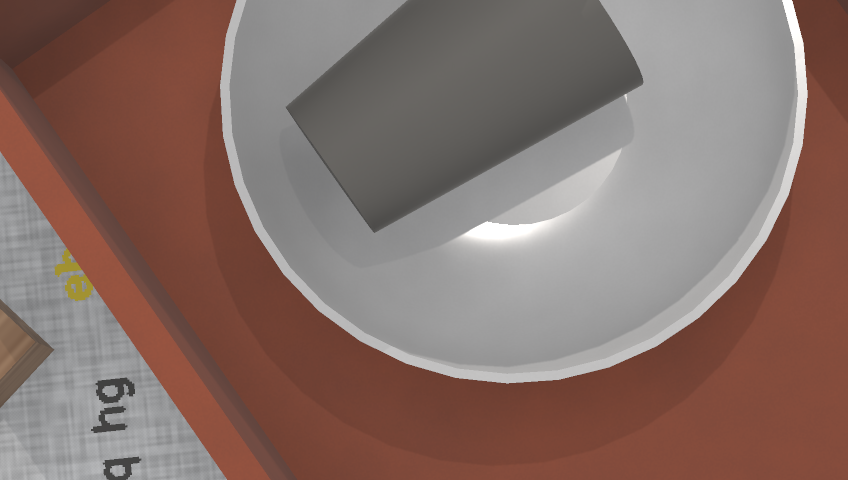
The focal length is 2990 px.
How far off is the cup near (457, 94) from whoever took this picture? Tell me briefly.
The cup near (457, 94) sits about 93.3 cm away.

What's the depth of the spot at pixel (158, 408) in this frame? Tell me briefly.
Maybe 99.9 cm.

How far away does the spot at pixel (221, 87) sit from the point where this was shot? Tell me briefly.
The depth is 95.3 cm.

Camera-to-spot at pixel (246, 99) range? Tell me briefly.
It's about 96.5 cm away.

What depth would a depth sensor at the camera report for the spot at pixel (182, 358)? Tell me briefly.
87.9 cm.

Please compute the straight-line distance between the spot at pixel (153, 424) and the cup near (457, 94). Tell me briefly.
Best guess: 16.0 cm.

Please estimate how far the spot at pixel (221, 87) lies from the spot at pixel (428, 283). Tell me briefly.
I get 9.6 cm.

